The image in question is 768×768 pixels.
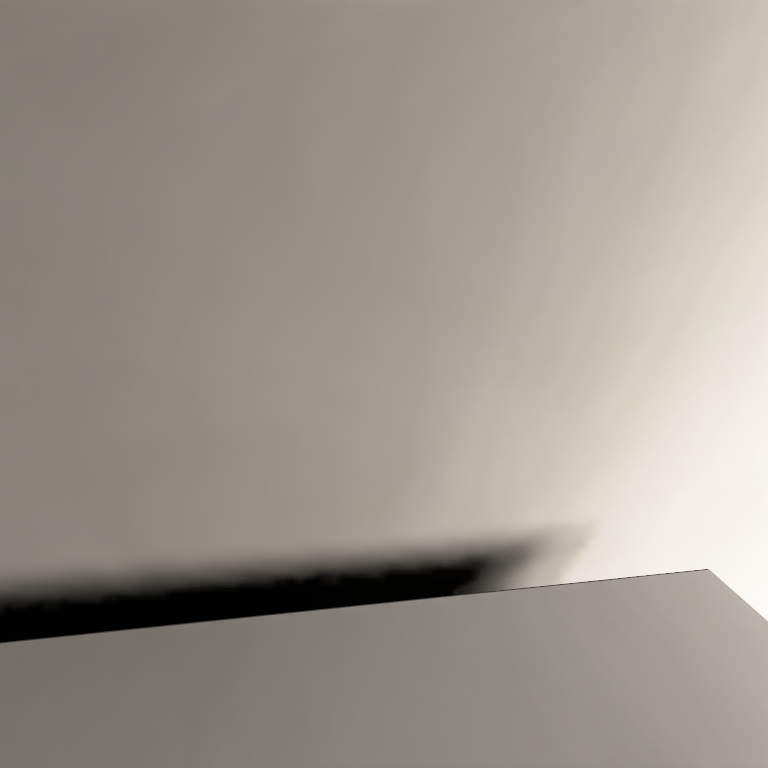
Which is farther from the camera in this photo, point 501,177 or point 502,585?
point 502,585

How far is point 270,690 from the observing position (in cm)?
18.0

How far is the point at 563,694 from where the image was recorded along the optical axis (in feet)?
0.604

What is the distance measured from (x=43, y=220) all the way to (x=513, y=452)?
1.332 feet

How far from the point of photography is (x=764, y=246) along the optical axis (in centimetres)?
23.1

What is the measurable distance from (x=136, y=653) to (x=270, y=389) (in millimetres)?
201

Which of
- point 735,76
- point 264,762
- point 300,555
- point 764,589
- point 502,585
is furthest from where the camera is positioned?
point 764,589

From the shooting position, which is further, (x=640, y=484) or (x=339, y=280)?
(x=640, y=484)

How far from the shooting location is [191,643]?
0.655 feet

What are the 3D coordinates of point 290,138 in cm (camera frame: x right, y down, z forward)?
(-5.6, -14.8, 16.9)

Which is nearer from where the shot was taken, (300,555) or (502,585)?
(300,555)

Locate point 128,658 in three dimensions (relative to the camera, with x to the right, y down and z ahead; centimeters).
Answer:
(-17.4, 18.7, 19.1)

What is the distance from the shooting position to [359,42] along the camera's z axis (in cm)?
15.5

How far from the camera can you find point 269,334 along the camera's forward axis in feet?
0.710

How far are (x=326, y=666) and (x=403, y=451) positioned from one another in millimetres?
164

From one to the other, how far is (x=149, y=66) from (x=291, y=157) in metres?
0.078

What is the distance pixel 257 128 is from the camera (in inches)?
6.50

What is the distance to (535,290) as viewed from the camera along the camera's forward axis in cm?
22.5

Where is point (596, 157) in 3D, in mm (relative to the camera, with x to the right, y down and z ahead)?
(145, -154, 191)

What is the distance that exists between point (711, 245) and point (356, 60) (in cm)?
29.6

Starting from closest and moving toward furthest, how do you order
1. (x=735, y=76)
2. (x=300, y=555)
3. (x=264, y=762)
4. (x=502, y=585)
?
(x=264, y=762) → (x=735, y=76) → (x=300, y=555) → (x=502, y=585)

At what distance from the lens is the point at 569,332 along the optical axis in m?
0.245

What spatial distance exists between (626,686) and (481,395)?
0.218 metres
